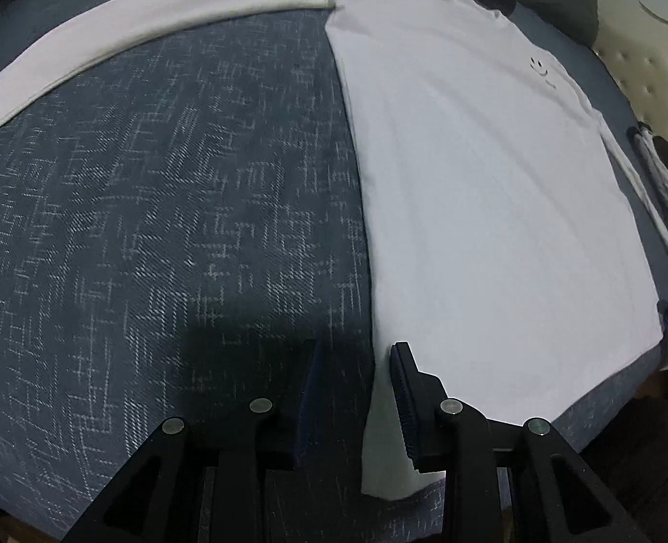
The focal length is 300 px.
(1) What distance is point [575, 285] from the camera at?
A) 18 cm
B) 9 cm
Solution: A)
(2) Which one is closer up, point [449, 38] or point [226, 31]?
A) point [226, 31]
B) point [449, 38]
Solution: A)
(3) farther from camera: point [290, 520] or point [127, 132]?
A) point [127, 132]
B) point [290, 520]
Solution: A)
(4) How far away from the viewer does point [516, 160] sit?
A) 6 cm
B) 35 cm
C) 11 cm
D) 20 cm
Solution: D)
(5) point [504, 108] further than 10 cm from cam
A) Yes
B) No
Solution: A)
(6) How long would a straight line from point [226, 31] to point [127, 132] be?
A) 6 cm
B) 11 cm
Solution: B)
